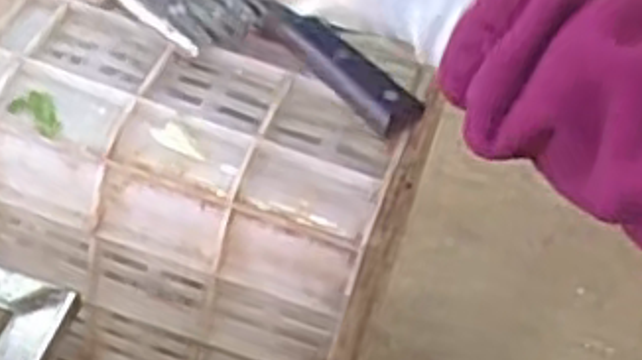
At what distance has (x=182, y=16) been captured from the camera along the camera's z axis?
2.096ft

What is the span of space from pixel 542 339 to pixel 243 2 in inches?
25.66

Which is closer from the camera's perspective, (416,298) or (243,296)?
(243,296)

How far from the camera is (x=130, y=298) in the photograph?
2.138ft

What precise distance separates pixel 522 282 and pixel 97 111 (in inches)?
28.27

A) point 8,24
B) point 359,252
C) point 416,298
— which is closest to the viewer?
point 359,252

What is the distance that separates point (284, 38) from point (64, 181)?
0.149 m

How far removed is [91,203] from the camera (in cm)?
60.9

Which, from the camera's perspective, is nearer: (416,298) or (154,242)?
(154,242)

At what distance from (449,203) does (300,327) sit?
0.666 m

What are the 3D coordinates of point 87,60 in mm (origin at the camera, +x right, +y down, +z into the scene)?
(-132, -68, 637)

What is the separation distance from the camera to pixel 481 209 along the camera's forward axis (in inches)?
50.03

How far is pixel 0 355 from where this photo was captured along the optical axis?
0.570 meters

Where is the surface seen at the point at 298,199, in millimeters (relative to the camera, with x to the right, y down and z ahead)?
(-12, 10, 599)

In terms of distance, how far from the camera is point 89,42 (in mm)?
645

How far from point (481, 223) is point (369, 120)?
671 mm

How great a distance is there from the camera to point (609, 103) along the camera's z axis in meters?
0.489

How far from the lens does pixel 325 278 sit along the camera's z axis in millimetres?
595

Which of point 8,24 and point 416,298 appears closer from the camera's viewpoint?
point 8,24

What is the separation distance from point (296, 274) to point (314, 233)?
1.02 inches

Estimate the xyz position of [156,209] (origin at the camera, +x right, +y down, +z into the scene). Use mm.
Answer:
(-87, 16, 601)

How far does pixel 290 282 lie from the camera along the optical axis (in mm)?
605

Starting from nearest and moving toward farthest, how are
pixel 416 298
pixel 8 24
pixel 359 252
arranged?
1. pixel 359 252
2. pixel 8 24
3. pixel 416 298
